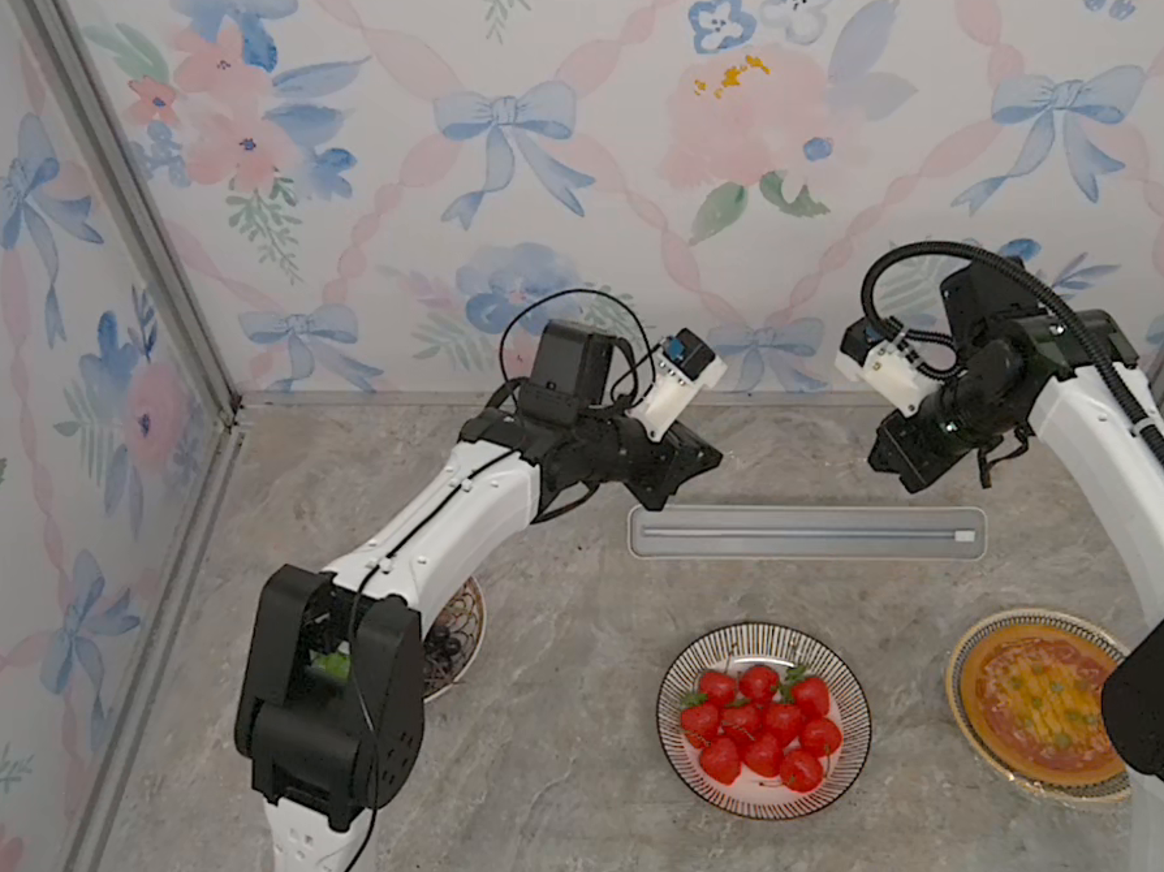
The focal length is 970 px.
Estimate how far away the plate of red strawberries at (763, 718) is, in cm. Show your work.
Endpoints: (691, 647), (835, 790)
True size ≈ 19.2 cm
Size in the image = √((835 - 691)² + (790 - 647)²) = 203 px
Distance from the camera = focal length × true size / size in the image = 970 × 19.2 / 203 = 91.7 cm
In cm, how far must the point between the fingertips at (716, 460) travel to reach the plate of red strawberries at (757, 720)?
25.1
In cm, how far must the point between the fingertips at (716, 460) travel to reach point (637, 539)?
11.7
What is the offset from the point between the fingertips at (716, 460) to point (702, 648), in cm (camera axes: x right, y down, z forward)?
-0.9, 18.7, 5.7
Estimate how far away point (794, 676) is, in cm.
95.2
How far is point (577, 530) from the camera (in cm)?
110.6
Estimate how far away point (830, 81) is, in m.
0.959
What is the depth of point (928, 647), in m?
1.014
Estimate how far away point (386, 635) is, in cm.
52.9
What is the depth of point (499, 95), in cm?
96.9
